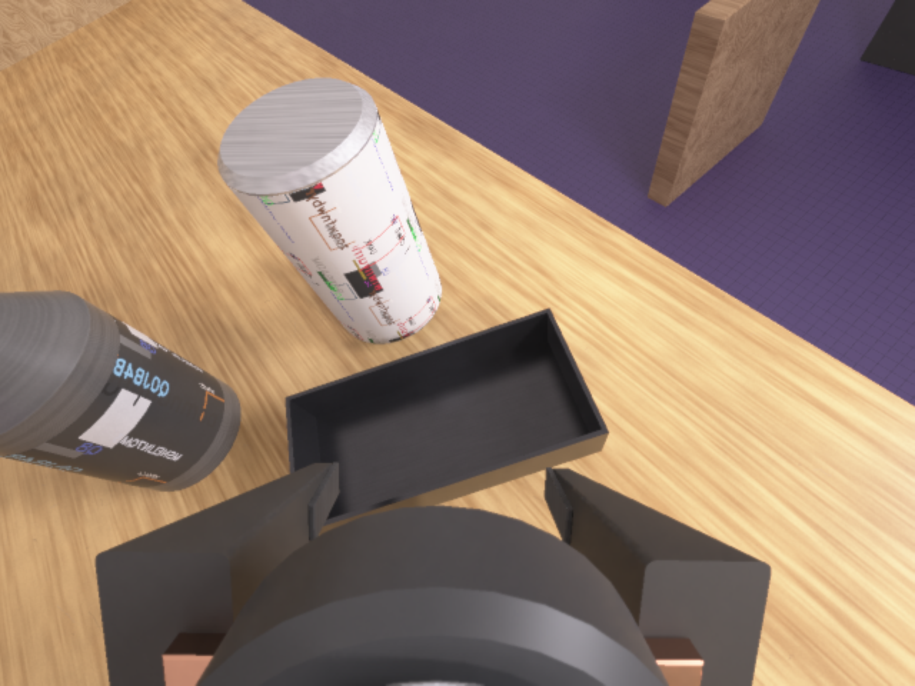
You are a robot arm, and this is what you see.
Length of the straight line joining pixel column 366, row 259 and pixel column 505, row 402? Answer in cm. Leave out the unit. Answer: 9.9
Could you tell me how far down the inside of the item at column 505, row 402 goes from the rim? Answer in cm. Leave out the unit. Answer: 2.8
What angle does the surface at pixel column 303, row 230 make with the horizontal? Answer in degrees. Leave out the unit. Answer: 90
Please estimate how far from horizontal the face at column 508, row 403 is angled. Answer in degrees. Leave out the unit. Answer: 0
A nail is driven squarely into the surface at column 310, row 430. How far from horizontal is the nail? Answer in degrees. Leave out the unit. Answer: 1
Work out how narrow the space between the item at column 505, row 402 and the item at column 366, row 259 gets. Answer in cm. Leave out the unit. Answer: 2.7
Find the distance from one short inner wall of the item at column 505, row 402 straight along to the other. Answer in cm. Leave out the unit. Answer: 13.5
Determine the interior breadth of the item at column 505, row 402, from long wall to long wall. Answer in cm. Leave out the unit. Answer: 6.2
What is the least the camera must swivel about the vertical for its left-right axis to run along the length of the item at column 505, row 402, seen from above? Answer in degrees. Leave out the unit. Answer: 16
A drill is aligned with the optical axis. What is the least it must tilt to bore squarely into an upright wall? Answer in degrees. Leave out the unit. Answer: 60
